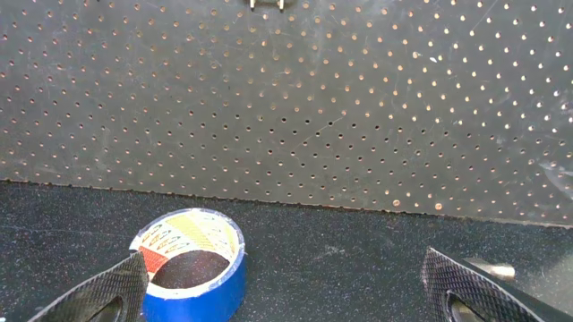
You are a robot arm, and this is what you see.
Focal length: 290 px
Q: The blue tape roll near 206,303 sits on which side of the fingers, left or right?
A: For the blue tape roll near 206,303, it's left.
Q: How much lateral travel brings the tool tip in line with the perforated pegboard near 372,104? A rough figure will do.
A: Approximately 4 in to the right.
Q: Which one, up or down in the camera frame, makes the tool point straight at the blue tape roll near 206,303?
A: I'd say down.
